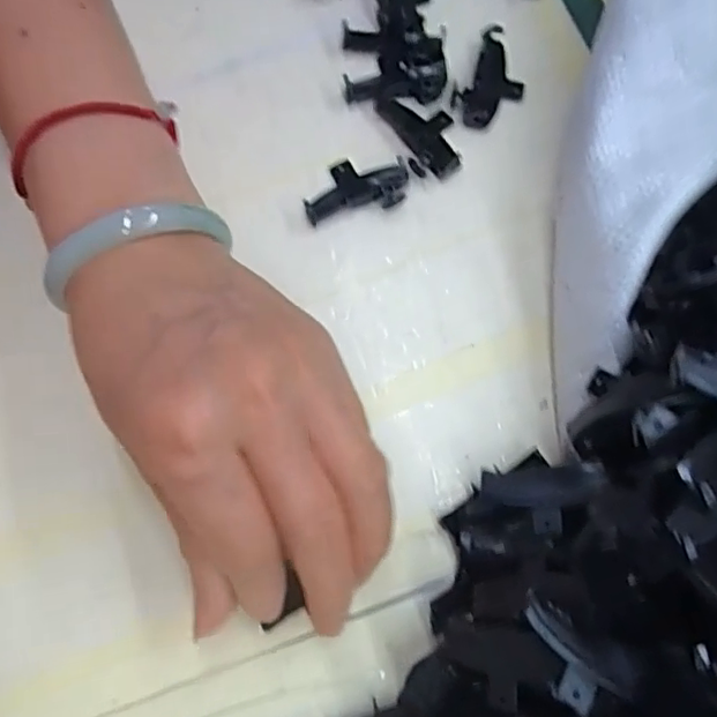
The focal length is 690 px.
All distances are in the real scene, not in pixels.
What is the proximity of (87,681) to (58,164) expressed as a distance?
0.559 feet

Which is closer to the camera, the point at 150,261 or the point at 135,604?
the point at 150,261

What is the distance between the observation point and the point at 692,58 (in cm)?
22.4

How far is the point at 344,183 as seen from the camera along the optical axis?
270 millimetres

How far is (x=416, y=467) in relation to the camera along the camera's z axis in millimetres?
247

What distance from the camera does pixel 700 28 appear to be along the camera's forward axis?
223 millimetres

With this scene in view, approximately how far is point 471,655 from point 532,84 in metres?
0.22

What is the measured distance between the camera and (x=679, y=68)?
225 millimetres

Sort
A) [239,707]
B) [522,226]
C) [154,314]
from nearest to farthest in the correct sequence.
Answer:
[154,314] < [239,707] < [522,226]

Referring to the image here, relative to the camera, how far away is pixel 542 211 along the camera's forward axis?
0.26 metres

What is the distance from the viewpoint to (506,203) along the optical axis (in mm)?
266

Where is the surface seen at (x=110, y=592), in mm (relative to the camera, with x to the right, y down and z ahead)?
(-85, 81, 241)

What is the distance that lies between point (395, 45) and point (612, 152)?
0.10m

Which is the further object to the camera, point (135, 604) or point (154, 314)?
point (135, 604)

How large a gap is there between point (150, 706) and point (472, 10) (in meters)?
0.29

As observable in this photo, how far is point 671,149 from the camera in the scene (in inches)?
8.76

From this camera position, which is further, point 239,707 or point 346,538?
point 239,707

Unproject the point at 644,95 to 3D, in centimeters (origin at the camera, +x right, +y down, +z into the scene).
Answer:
(9.6, -8.9, 22.7)

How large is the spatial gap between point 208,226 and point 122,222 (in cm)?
2.8

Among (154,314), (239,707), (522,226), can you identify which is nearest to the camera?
(154,314)

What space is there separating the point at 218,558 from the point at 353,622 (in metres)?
0.06

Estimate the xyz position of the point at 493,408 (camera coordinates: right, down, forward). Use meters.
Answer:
(0.049, 0.018, 0.250)

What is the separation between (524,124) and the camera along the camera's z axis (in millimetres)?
276
